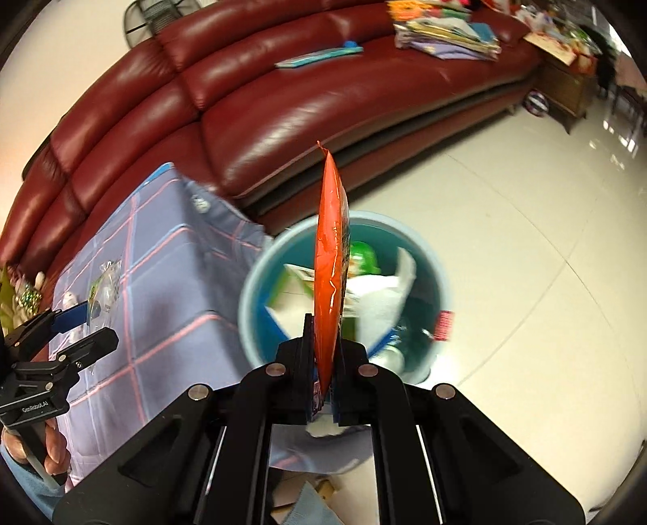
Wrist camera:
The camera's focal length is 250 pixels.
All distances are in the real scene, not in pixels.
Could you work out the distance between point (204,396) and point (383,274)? I'd say 31.1 centimeters.
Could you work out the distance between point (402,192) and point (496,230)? I'd say 36.2 centimeters.
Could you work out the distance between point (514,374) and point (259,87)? I'd say 117.8 centimeters.
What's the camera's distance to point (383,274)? About 34.7 centimeters.
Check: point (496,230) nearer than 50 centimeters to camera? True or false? False
